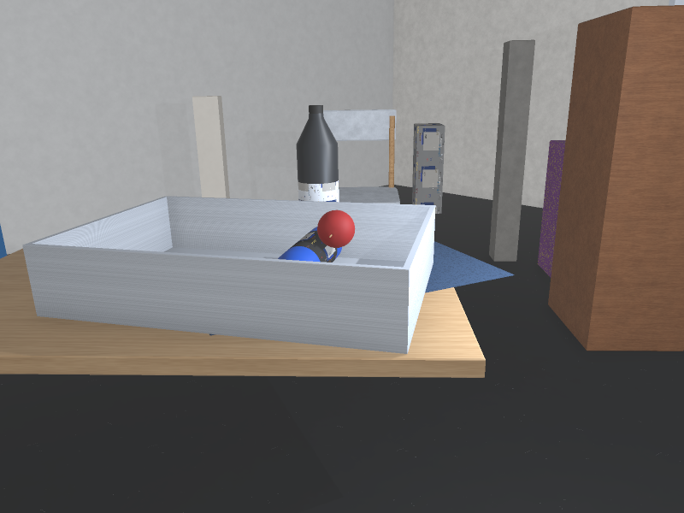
[request] Which one is closer up, pixel column 48, row 305 or pixel column 479, row 353?
[reply] Pixel column 479, row 353.
[request] Pixel column 158, row 340 is how far from the camera?
[reply] Around 0.768 m.
[request] What's the camera's distance to pixel column 332, row 170?
[reply] Around 1.108 m.
[request] Pixel column 332, row 170 to pixel column 117, row 300, how far?
[reply] Around 0.504 m.
[request] please estimate depth for pixel column 390, row 249
[reply] Around 1.088 m.
[request] Pixel column 368, row 231 or pixel column 117, row 300: which one is nearer the camera?
[reply] Pixel column 117, row 300.
